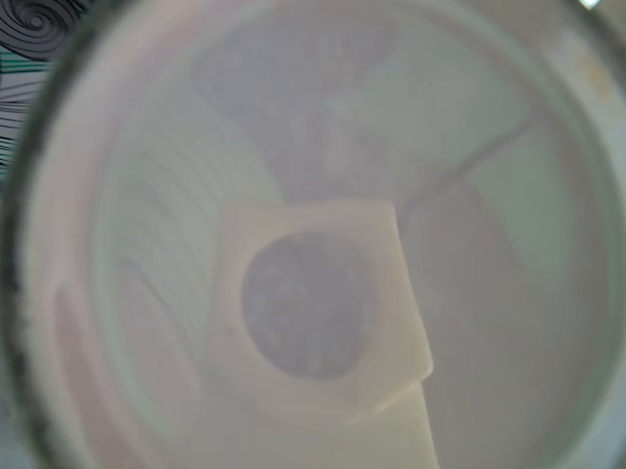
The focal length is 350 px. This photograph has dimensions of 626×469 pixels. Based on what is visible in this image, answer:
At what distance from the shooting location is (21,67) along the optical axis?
0.480 metres

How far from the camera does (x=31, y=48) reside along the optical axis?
47.0cm

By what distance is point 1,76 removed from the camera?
18.73 inches

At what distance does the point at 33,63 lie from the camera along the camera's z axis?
483 mm

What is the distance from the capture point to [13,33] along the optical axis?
1.469 feet

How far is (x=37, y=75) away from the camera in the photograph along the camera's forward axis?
49.7 cm
